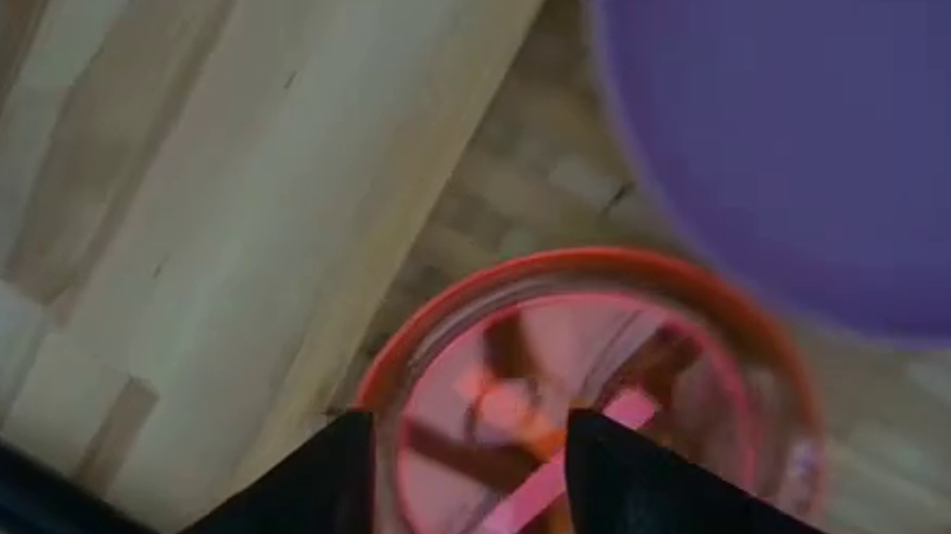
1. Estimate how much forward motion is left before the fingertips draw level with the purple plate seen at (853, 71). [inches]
4.1
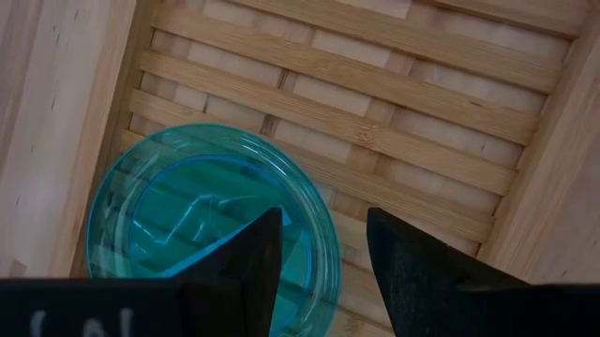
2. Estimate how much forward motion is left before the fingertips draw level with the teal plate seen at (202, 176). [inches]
3.0
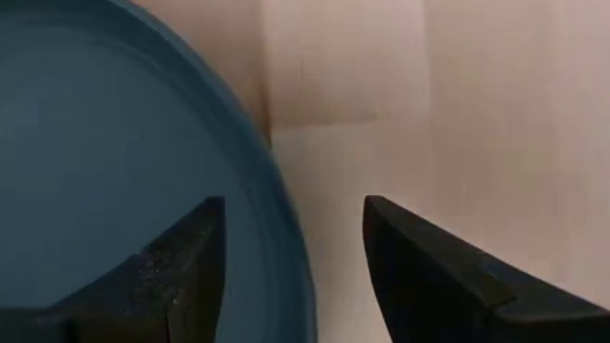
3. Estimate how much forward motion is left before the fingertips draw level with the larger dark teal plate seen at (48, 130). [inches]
2.2
